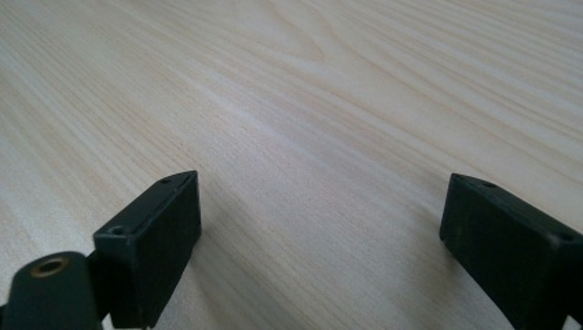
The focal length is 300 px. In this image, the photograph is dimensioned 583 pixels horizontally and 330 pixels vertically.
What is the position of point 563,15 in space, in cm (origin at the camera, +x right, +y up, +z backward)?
(14.2, 7.8, -15.6)

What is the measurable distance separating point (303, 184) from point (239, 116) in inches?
1.62

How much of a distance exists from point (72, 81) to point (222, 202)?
0.317 ft

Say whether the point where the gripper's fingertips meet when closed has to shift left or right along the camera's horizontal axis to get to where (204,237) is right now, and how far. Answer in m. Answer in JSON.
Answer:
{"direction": "left", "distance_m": 0.039}

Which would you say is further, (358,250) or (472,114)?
(472,114)

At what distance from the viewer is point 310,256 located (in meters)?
0.10

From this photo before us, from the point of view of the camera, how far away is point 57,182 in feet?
0.37

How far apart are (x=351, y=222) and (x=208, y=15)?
13.0 cm

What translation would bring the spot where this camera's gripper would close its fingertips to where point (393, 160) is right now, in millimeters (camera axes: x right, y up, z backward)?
(31, 8, -3)

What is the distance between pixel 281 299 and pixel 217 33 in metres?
0.13

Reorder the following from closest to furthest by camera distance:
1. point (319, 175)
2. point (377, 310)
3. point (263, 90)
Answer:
point (377, 310) → point (319, 175) → point (263, 90)

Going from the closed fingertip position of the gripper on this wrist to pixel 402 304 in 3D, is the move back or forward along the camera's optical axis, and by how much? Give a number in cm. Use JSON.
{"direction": "back", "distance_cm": 2.1}

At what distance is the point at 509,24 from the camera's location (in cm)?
15.4

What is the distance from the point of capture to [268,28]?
15.3 centimetres

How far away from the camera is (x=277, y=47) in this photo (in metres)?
0.15

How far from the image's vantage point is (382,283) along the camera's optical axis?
9.4 cm

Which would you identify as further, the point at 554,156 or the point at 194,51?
the point at 194,51

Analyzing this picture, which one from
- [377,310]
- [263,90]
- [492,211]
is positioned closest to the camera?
[492,211]

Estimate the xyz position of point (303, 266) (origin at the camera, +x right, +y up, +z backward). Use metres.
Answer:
(0.004, -0.033, -0.097)

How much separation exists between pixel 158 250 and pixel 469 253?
7.5 centimetres

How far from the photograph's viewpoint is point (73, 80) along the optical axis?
137mm

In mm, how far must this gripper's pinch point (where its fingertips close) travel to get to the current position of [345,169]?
13

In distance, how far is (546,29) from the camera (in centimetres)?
15.1

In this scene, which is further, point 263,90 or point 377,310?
point 263,90

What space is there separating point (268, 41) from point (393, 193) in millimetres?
95

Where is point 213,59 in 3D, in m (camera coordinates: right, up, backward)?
(-0.037, 0.050, -0.142)

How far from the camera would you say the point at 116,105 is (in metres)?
0.13
